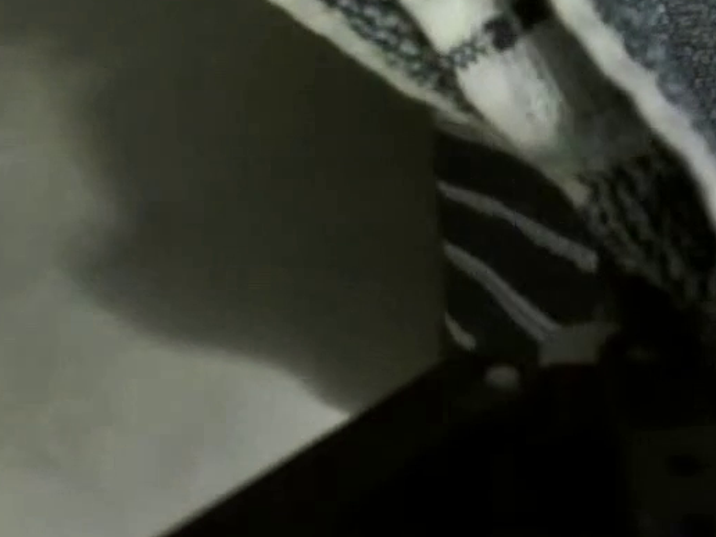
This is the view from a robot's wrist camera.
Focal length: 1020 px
Is the spot at pixel (568, 135) nearer to the camera than the spot at pixel (231, 100), or the other way round? the spot at pixel (568, 135)
Could you work out the distance between the spot at pixel (168, 307) and the spot at pixel (231, 100)? approx. 6.1 centimetres
The spot at pixel (33, 237) is how far from the spot at pixel (408, 171)? approx. 10.4 centimetres
How far into the scene is the spot at pixel (391, 319), counting from the camera? approx. 31.2 centimetres
Report the depth value at the spot at pixel (269, 296). approx. 30.4 centimetres
How far is the spot at pixel (391, 319) located from the spot at pixel (269, 296)? approx. 3.7 centimetres
